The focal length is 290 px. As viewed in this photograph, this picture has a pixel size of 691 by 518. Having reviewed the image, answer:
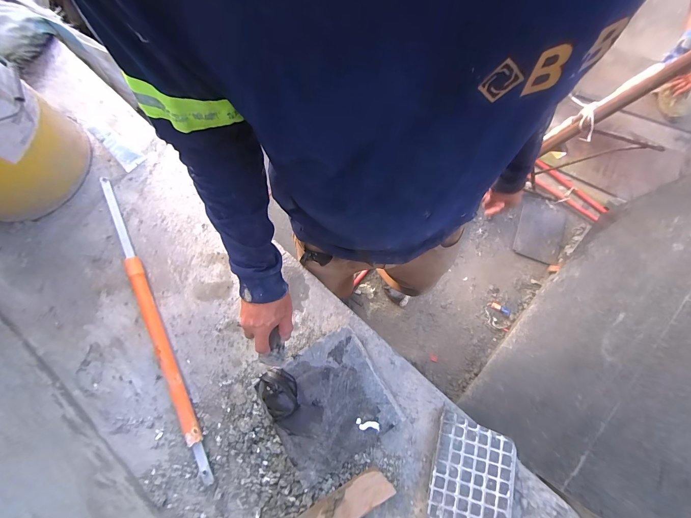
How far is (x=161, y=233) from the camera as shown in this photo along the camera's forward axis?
617 mm

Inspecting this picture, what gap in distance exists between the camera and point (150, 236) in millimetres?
615

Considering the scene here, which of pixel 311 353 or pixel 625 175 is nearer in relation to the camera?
pixel 311 353

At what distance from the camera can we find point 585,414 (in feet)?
2.078

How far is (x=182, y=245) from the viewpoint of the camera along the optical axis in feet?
2.007

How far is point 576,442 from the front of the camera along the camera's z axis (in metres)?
0.600

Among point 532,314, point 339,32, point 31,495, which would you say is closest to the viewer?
point 339,32

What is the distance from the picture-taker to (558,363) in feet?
2.688

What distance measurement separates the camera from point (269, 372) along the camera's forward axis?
528 millimetres

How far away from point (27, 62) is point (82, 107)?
14.4 centimetres

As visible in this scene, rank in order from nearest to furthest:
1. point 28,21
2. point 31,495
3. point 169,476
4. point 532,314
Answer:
point 31,495 < point 169,476 < point 28,21 < point 532,314

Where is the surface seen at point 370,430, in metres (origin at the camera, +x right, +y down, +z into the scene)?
(0.044, 0.297, 0.506)

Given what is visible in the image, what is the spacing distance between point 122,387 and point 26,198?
400 mm

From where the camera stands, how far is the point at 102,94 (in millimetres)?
673

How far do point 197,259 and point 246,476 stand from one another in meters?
0.411

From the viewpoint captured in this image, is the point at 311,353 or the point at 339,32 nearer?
the point at 339,32

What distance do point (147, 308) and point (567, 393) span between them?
963 mm

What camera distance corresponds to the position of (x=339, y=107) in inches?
7.97

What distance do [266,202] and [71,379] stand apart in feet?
1.646

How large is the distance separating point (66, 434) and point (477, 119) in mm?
707

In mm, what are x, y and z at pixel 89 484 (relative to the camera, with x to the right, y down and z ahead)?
(-379, 334, 433)

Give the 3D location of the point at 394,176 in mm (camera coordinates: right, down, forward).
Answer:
(45, -75, 268)

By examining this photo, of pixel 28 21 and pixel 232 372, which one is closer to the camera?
pixel 232 372
